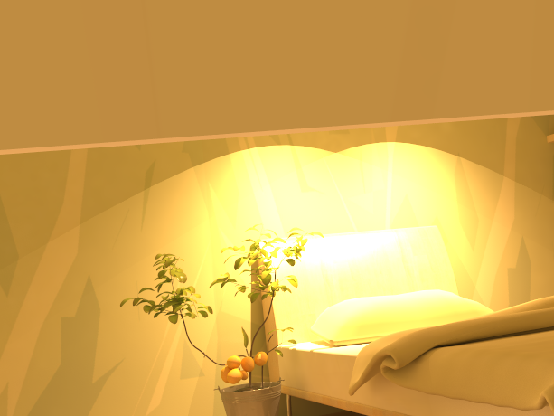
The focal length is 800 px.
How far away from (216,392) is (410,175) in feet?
5.03

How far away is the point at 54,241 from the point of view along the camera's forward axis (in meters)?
3.65

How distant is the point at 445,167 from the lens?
4385 mm

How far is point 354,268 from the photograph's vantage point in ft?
13.0

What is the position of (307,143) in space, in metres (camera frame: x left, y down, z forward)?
(-0.16, -0.33, 4.12)

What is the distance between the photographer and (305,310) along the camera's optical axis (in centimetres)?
380

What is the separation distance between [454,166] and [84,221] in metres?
2.00

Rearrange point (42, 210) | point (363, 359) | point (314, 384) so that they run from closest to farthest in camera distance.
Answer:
1. point (363, 359)
2. point (314, 384)
3. point (42, 210)

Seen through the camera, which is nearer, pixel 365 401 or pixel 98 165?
pixel 365 401

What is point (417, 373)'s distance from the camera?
7.75 ft

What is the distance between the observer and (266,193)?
4011 mm

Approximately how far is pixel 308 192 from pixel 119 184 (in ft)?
3.08

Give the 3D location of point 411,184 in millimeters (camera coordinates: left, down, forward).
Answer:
(-729, -130, 4300)

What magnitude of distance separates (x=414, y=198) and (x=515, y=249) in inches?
27.8

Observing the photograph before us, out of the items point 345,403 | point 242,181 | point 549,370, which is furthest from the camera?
point 242,181

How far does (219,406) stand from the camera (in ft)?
12.5

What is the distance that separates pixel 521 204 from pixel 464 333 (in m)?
2.27

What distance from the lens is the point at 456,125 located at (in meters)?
4.44

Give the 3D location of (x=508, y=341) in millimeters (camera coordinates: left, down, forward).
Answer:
(-709, 409, 2408)

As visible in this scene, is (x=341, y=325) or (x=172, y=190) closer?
(x=341, y=325)

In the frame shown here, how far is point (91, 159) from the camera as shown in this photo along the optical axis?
12.3ft

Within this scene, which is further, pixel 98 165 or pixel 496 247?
pixel 496 247

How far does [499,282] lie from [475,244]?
258 millimetres
